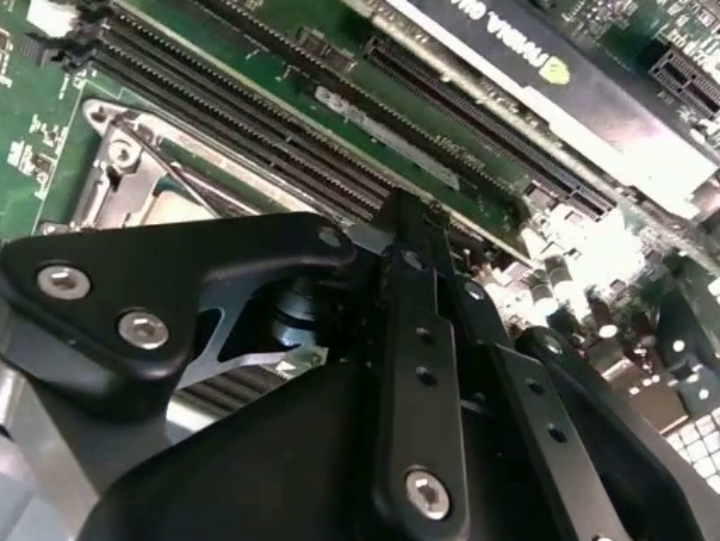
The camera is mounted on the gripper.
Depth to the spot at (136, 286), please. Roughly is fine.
8 cm
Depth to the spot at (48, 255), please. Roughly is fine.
8 cm
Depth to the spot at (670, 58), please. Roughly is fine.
14 cm
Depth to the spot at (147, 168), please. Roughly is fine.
18 cm
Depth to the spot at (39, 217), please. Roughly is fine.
20 cm
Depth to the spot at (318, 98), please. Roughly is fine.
14 cm
